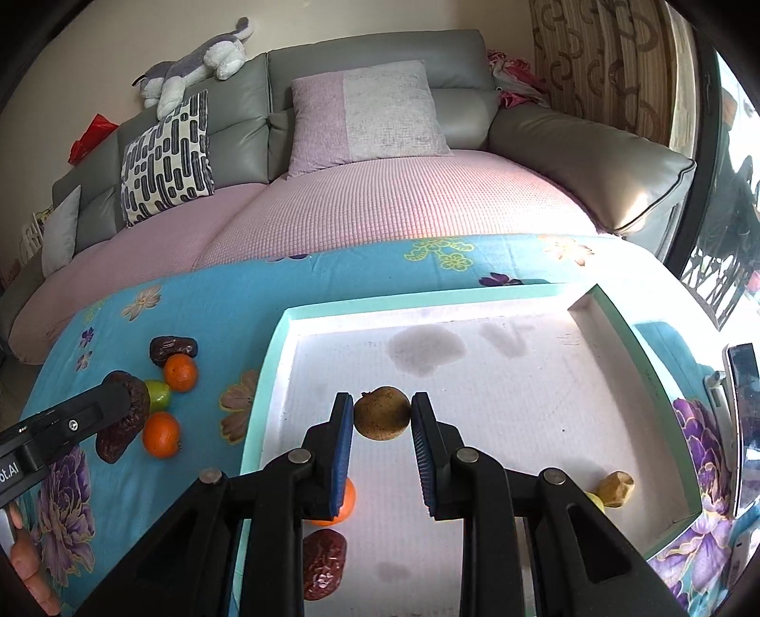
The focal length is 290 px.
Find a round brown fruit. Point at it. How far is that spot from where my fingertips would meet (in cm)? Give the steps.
Where the fingertips would meet: at (381, 406), depth ≈ 12.9 cm
Round brown fruit: at (383, 414), depth ≈ 12.1 cm
Ahead = object depth - fingertip depth = 12.1 - 12.9 = -0.8 cm
Right of the fingertips ≈ 0.1 cm
Down from the fingertips ≈ 0.1 cm
Distance = sqrt(ahead^2 + right^2 + down^2) = sqrt((-0.8)^2 + 0.1^2 + 0.1^2) = 0.8 cm
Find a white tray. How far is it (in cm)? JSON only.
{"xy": [523, 389], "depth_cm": 19.3}
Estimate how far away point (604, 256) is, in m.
0.300
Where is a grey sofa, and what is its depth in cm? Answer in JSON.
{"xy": [380, 204], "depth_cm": 43.2}
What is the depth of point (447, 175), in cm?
48.6
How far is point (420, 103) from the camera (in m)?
0.581
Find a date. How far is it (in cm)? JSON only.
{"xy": [323, 563], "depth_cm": 10.8}
